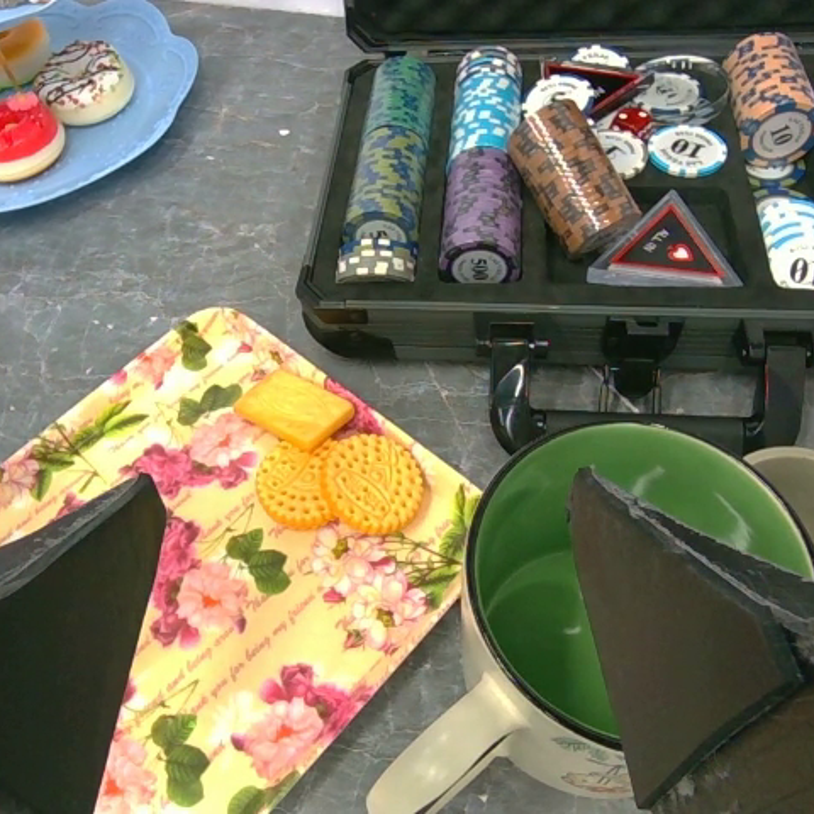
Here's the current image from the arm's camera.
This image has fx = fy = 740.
Q1. Camera view: the tray seen at (302, 636) left or right of the gripper?
A1. left

Q2. Which way is the green-lined mug from the fingertips, left or right, and how far? (in inches)
A2. right by 1.8 inches

Q3. How far does the yellow biscuit seen at (287, 406) sit to either side of the jaws? (in inches)
A3. left by 1.6 inches

Q4. I need to center on the case. Shift left or right?
A4. right

Q5. How far does the arm still need to advance before the fingertips are even with the case? (in inches)
A5. approx. 6.0 inches

